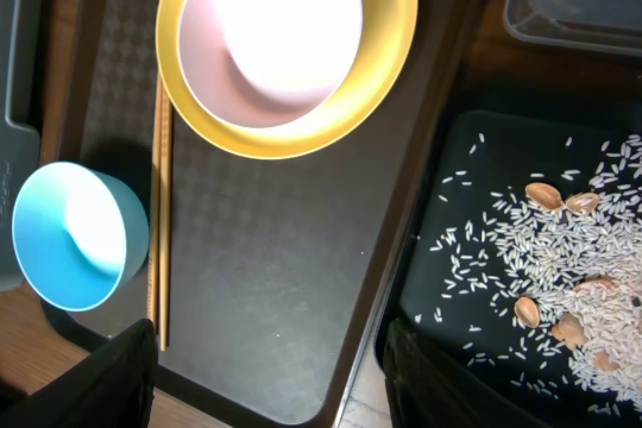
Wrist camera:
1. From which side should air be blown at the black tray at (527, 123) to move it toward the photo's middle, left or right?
right
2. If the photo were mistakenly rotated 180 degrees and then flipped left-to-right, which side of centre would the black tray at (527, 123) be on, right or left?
right
